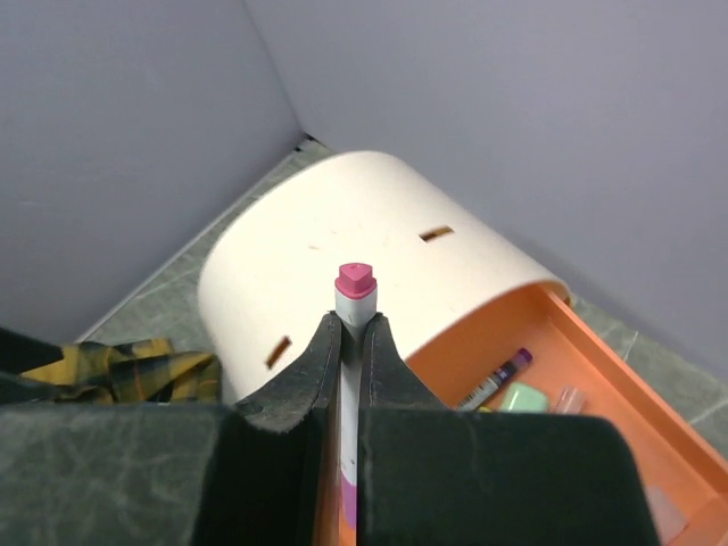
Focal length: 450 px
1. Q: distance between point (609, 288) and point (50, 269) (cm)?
68.9 centimeters
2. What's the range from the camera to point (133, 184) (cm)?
61.9 centimeters
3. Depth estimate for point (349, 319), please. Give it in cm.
13.4 centimeters
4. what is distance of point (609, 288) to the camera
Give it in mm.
434 millimeters
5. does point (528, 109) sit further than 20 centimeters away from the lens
Yes
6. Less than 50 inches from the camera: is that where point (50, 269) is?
Yes
